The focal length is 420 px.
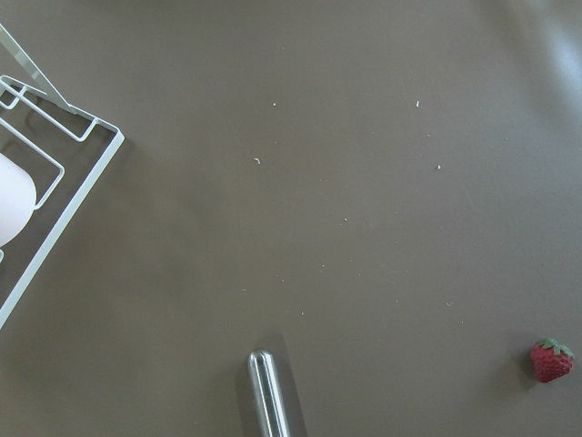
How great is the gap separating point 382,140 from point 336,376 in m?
0.226

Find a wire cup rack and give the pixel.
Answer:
(65, 215)

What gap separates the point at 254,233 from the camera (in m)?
0.386

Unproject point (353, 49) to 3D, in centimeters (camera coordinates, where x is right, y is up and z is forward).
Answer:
(6.5, 18.1, 44.8)

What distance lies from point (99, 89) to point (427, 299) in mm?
371

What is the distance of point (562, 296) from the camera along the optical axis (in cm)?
38.8

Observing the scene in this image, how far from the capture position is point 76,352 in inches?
13.74

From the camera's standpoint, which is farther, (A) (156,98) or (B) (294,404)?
(A) (156,98)

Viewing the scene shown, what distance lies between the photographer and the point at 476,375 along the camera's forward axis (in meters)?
0.363

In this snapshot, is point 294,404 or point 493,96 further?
point 493,96

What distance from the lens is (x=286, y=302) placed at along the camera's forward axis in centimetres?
37.1

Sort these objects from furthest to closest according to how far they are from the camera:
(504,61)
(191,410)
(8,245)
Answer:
(504,61) > (8,245) > (191,410)

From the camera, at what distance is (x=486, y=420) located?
35.4 cm

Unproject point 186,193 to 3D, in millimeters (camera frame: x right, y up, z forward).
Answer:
(-97, 25, 392)

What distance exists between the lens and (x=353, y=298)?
376 mm

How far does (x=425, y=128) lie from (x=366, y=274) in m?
0.163

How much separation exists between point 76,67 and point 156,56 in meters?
0.079

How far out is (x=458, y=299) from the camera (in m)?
0.381
